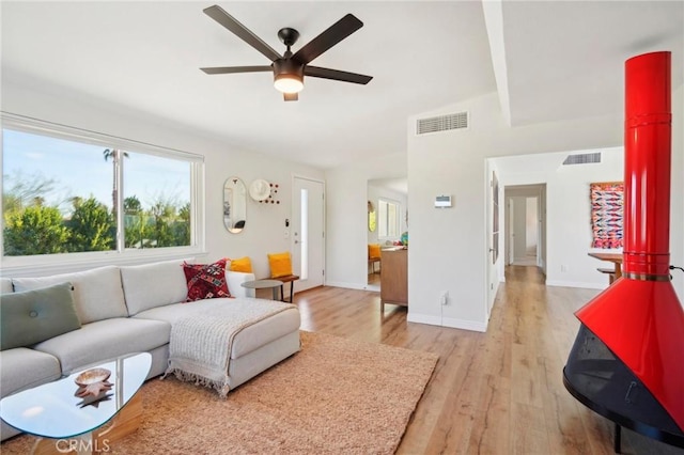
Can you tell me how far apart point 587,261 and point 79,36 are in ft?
24.8

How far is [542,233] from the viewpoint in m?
7.54

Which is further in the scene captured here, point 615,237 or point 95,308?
point 615,237

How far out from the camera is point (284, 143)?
4.64 m

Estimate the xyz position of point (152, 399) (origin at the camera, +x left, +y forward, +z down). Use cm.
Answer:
(131, 220, 119)

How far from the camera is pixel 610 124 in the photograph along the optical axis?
3.02 metres

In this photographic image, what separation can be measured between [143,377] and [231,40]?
2254 millimetres

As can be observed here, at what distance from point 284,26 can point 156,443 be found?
270cm

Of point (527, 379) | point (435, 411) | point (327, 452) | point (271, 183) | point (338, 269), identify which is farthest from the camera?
point (338, 269)

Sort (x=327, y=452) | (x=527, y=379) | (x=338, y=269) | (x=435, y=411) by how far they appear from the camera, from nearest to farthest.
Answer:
(x=327, y=452) → (x=435, y=411) → (x=527, y=379) → (x=338, y=269)

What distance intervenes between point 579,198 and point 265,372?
6326 millimetres

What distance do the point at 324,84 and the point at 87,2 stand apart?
1805 millimetres

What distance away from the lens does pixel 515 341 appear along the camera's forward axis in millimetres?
3311

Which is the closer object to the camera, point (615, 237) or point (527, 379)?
point (527, 379)

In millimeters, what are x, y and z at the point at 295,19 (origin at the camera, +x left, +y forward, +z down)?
(312, 2133, -1396)

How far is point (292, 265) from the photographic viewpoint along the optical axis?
216 inches

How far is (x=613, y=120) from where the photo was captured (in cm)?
300

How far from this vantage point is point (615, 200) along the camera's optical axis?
18.7ft

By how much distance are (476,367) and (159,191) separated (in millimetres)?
3775

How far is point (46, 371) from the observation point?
6.22 ft

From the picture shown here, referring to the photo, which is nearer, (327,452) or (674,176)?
(327,452)

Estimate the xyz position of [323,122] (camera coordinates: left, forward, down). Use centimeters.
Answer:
(24, 403, -134)

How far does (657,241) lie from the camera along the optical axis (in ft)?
5.24
